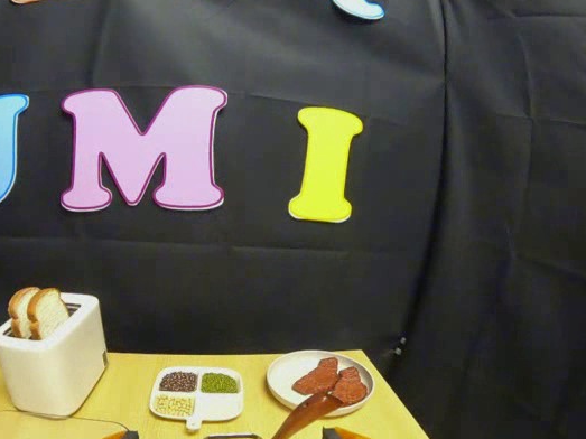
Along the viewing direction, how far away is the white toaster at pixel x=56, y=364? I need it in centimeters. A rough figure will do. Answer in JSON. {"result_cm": 40}
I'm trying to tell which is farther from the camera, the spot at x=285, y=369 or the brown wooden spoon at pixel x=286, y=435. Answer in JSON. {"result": "spot at x=285, y=369"}
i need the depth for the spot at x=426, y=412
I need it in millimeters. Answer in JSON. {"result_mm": 816}
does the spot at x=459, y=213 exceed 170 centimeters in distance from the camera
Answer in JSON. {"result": false}
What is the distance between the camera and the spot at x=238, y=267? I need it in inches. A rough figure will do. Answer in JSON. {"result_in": 31}
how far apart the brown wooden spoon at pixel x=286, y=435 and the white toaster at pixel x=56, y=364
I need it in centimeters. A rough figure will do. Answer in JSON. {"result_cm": 36}
